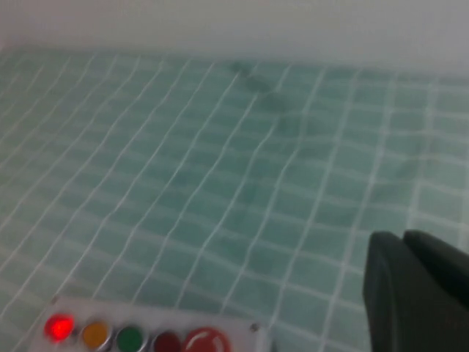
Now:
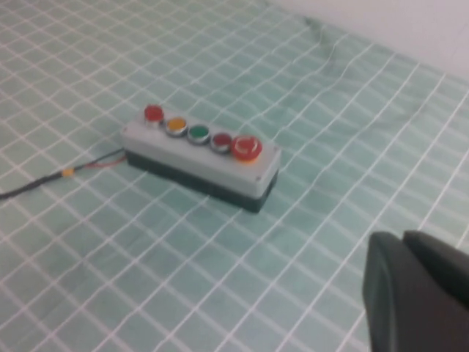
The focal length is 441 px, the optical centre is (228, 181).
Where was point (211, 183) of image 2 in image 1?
out of view
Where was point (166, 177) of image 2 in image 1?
out of view
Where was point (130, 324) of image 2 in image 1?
out of view
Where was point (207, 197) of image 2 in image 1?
out of view
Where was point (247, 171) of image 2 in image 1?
out of view
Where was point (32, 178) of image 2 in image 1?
out of view
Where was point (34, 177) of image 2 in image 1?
out of view
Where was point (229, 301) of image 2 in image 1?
out of view
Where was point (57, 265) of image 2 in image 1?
out of view
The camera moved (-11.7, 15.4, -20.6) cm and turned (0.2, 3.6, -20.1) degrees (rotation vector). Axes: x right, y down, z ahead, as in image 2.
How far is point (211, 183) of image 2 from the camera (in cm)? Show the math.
Match in image 1: out of view, so can't triangulate
Depth ≈ 57.0 cm
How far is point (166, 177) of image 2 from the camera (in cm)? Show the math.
Match in image 1: out of view, so can't triangulate
Depth ≈ 60.5 cm
